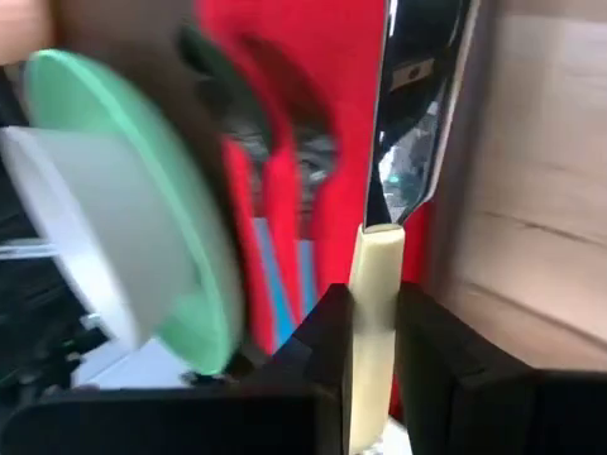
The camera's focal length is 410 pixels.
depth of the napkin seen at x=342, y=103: 6 inches
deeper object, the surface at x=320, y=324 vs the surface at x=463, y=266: The surface at x=463, y=266
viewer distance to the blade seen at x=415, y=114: 3 inches
